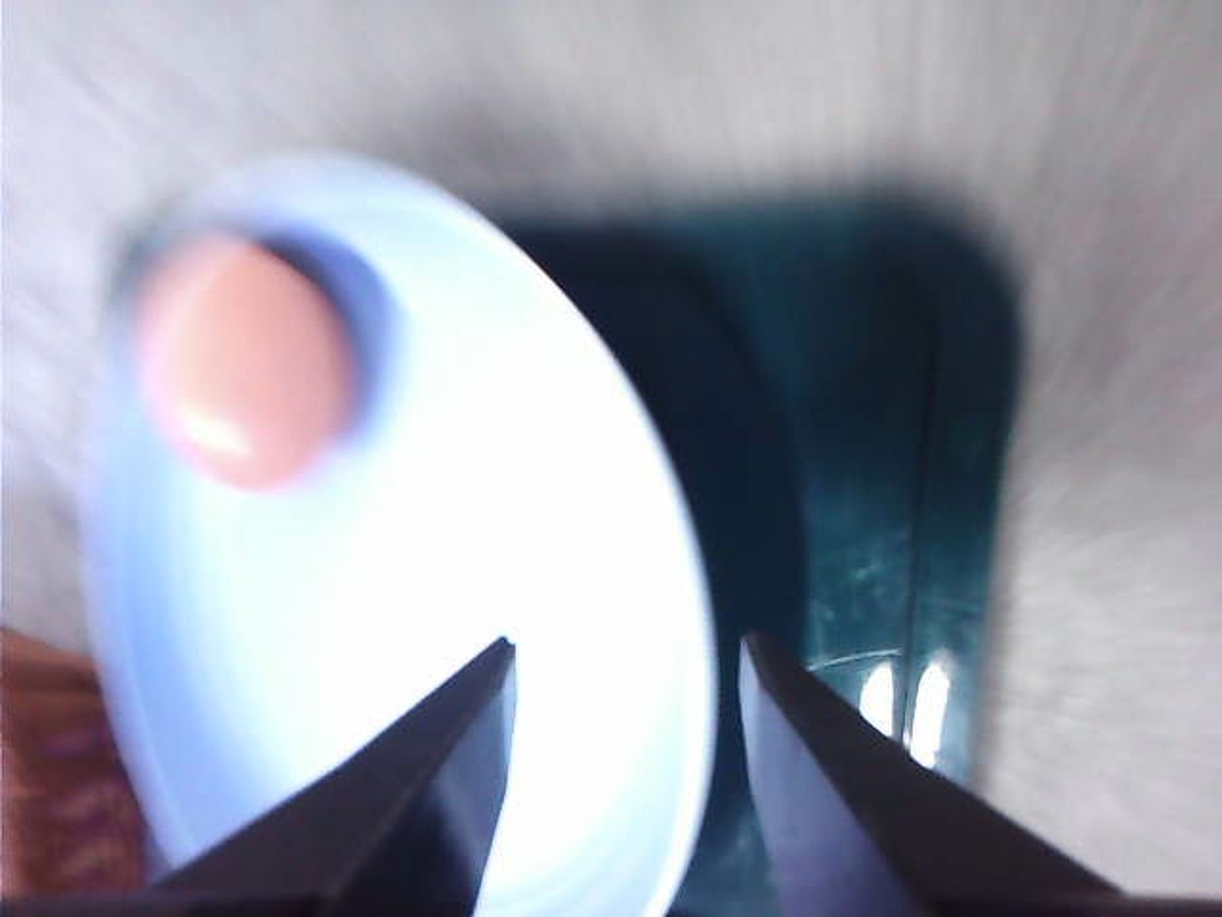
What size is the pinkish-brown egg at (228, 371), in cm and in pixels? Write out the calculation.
Real size ~ 4.8 cm
Edges: (166, 433), (315, 285)
Size in pixels = sqrt((315 - 166)**2 + (433 - 285)**2) = 210 px
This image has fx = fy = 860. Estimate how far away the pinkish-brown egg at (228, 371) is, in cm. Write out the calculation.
Depth = focal length * real size / size in pixels = 860 * 4.8 / 210 = 19.7 cm
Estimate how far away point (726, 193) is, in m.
0.165
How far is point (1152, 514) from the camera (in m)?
0.139
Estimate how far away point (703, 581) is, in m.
0.179
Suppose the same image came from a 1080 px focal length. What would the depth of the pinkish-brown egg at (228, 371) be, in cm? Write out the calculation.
Depth = focal length * real size / size in pixels = 1080 * 4.8 / 210 = 24.7 cm
